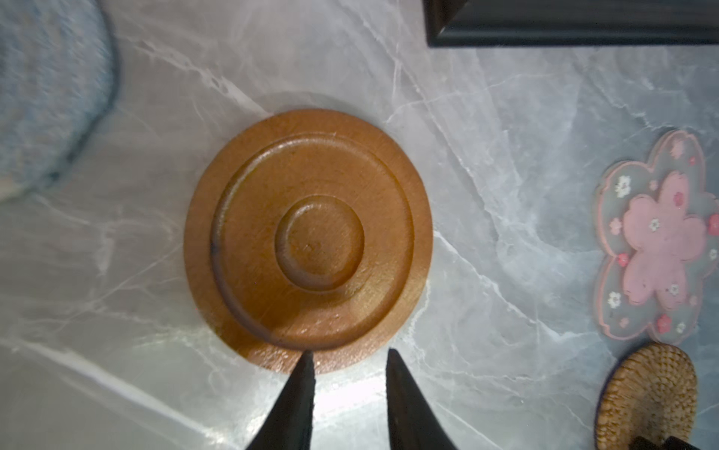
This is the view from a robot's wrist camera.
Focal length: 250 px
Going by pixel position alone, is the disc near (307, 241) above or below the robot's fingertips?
above
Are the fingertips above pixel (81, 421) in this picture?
yes
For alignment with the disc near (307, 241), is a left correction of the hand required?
yes
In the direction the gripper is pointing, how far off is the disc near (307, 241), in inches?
approximately 1.6 in
